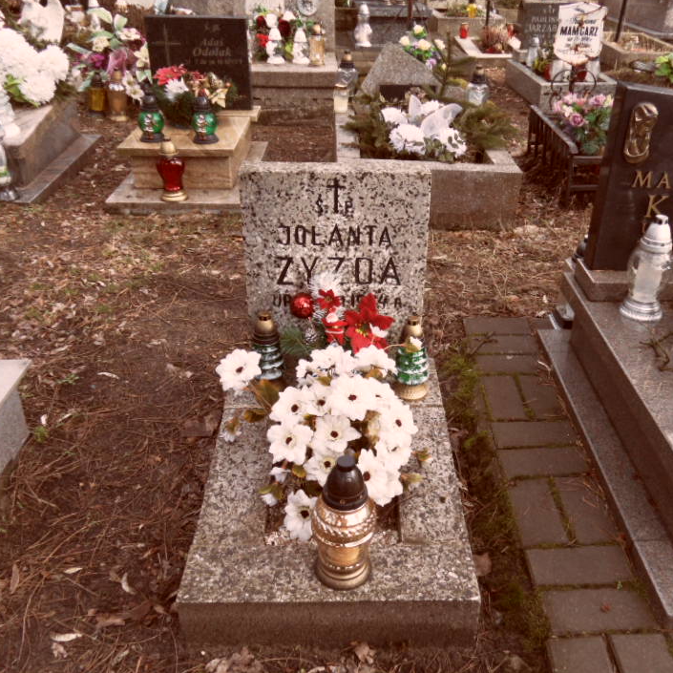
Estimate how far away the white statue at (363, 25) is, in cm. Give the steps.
Endpoints: (363, 2), (363, 48)
Real span ≈ 33.4 cm
Span in pixels = 48 - 2 = 46 px
Focal length ≈ 680 px
Distance from the camera = focal length × real span / span in pixels = 680 × 33.4 / 46 = 493.7 cm
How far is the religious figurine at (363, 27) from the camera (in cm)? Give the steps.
Endpoints: (363, 2), (363, 48)
Real span ≈ 33.4 cm
Span in pixels = 48 - 2 = 46 px
Distance from the camera = focal length × real span / span in pixels = 680 × 33.4 / 46 = 493.7 cm
